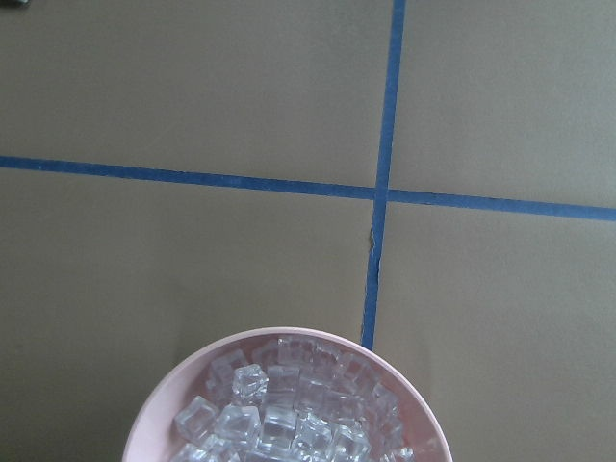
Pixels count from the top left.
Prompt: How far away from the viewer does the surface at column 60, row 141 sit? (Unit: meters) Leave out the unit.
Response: 0.381

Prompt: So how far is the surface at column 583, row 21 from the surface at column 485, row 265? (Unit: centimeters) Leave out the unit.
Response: 21.4

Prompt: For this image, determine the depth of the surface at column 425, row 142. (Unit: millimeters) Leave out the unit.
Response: 364

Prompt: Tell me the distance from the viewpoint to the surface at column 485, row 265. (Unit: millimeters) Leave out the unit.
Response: 358

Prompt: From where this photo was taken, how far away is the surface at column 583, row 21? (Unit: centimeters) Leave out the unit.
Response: 36.1

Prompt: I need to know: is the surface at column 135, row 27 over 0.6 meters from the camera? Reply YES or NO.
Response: NO

